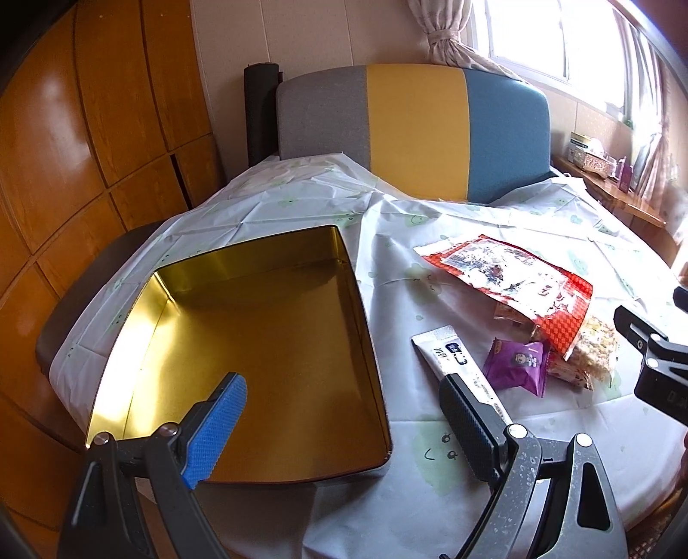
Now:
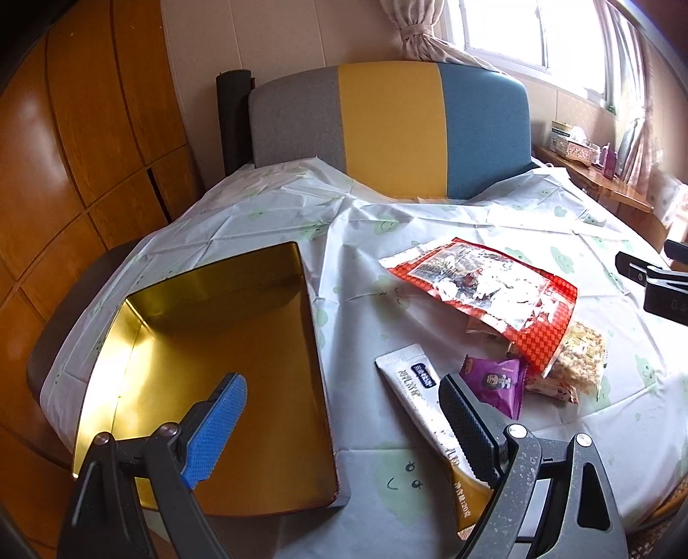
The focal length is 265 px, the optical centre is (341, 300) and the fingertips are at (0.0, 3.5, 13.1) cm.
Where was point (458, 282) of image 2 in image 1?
[486, 272]
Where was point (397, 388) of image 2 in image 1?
[434, 363]
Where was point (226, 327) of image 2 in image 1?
[260, 304]
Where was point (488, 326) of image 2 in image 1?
[515, 312]
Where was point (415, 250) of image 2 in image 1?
[446, 242]
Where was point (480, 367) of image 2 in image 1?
[509, 347]
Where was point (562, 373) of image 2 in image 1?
[579, 360]
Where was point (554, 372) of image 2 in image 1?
[572, 358]
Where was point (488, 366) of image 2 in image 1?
[517, 346]
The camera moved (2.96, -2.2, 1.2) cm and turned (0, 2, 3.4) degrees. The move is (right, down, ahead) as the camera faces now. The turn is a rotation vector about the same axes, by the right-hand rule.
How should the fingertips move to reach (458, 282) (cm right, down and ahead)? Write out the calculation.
Match in image 1: (486, 272)
Lens distortion: too large to triangulate
Depth by eye ≈ 25.8 cm
Right of the camera ≈ 12.2 cm
Down from the camera ≈ -1.9 cm
Offset = (right, down, depth) - fingertips = (12.2, -1.9, 25.8) - (0.0, 3.5, 13.1) = (12.2, -5.4, 12.7) cm
Between the fingers? no
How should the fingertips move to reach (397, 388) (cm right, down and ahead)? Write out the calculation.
Match in image 1: (434, 363)
Lens distortion: small
Without the rotation = (434, 363) rotated by (0, -2, -3.4) degrees = (427, 357)
Parallax in y = 357 - 388 = -31 px
Pixels from centre = 357 - 300 = 57 px
Depth = (focal length × move down - pixels from centre × move ahead) / parallax = (265 × (-2.2) - 57 × 1.2) / (-31) = (-583 - 68.4) / (-31) = -651.4 / (-31) = 21.0 cm
Right of the camera ≈ 4.7 cm
Down from the camera ≈ 7.3 cm
Offset = (right, down, depth) - fingertips = (4.7, 7.3, 21.0) - (0.0, 3.5, 13.1) = (4.7, 3.8, 7.9) cm
Between the fingers? no
